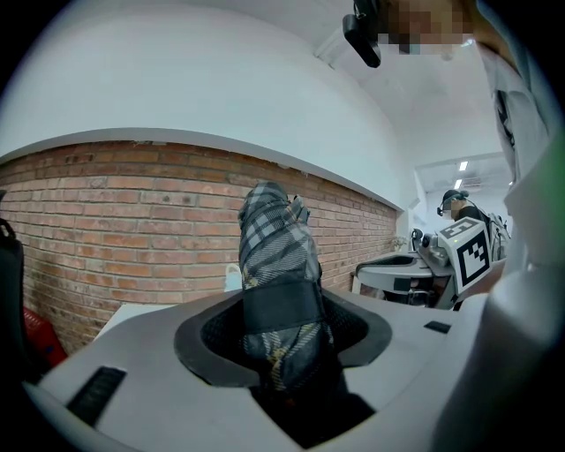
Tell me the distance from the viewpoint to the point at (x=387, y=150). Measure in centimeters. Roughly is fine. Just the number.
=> 126
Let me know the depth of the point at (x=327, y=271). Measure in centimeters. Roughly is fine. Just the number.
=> 90
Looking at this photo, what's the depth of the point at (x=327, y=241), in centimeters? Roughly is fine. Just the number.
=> 90
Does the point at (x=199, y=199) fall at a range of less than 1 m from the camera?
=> Yep.
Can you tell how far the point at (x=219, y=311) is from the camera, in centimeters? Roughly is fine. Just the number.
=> 7
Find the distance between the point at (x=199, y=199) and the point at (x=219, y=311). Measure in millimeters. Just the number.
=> 572
